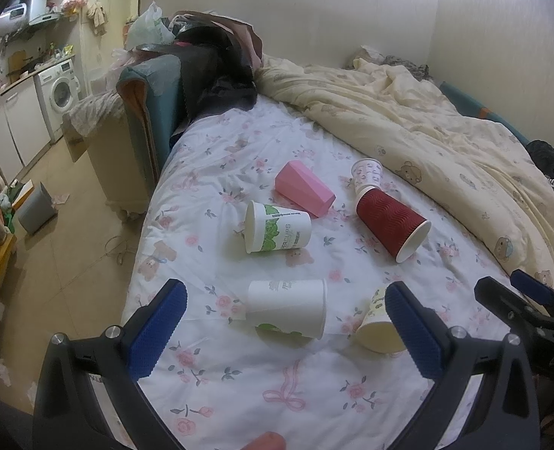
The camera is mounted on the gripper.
Give me the range from the camera to the point at column 476, row 132. (in millimetres) Return JSON.
Answer: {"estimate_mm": 602}
Estimate how far from the lens the point at column 98, row 106 is. (in millimetres) Return JSON.
Answer: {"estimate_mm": 471}
the point at column 281, row 142 vs the point at column 242, row 275, which is further away
Return JSON.
Answer: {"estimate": "point at column 281, row 142"}
At what distance from the camera does the point at column 424, row 72 appear, in millimetres? Return JSON.
Answer: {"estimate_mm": 1104}
If you measured from the camera, how much farther would the point at column 108, row 273 be than the point at column 359, row 280, in millimetres? Return JSON.
Answer: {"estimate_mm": 429}
Distance between the point at column 98, row 106 and the point at column 359, row 280 please
(in millimetres) Return JSON.
Answer: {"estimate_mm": 793}
